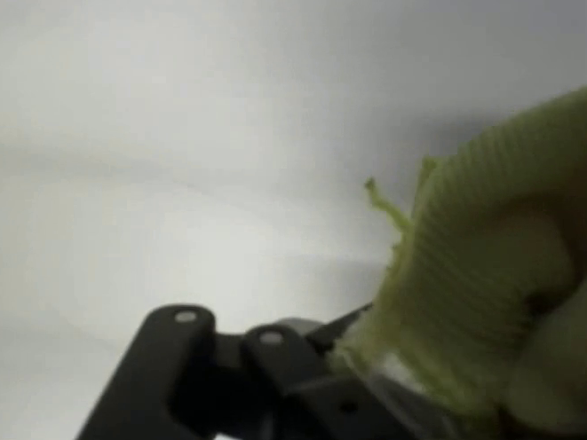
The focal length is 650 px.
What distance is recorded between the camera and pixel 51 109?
23.1 cm

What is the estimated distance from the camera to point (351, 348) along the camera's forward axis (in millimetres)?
114

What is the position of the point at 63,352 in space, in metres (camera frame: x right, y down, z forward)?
(-0.095, 0.055, 0.273)

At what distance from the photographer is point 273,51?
8.38 inches

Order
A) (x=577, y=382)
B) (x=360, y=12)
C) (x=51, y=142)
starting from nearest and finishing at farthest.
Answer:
(x=577, y=382), (x=360, y=12), (x=51, y=142)

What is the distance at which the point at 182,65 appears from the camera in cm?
21.9

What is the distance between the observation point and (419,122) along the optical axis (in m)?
0.216

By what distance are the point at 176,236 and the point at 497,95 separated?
0.408 feet

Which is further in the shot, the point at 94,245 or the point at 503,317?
the point at 94,245

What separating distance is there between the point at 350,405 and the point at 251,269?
0.151 metres

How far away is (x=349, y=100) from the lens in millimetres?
216

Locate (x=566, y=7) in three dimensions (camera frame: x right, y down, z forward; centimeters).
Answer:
(8.3, -6.5, 19.6)

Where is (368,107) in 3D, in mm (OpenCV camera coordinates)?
(25, -37, 216)

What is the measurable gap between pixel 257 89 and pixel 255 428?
139mm

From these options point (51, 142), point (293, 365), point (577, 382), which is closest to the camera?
point (577, 382)

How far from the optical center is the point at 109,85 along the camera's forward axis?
0.738ft

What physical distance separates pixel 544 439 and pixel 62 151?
0.194 meters

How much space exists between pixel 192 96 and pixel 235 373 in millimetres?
133

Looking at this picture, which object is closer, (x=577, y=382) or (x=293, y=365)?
(x=577, y=382)

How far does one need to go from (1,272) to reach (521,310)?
0.723 feet

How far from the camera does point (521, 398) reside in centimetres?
9.8

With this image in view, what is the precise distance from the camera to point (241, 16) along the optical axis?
210 millimetres

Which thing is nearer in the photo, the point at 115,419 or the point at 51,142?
the point at 115,419
